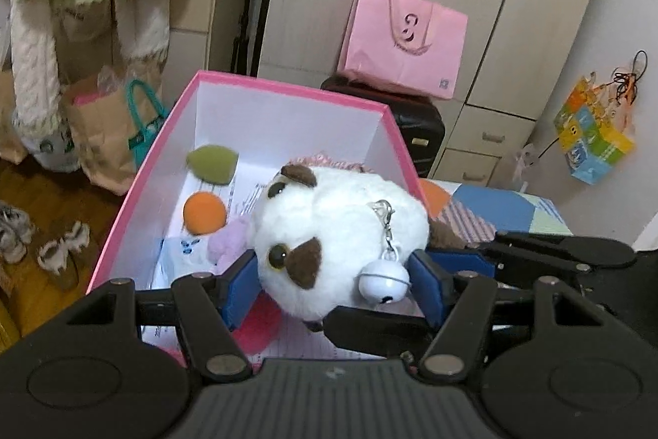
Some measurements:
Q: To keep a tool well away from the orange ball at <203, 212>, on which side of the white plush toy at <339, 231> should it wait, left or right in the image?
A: right
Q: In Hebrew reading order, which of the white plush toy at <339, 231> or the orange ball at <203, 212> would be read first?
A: the white plush toy
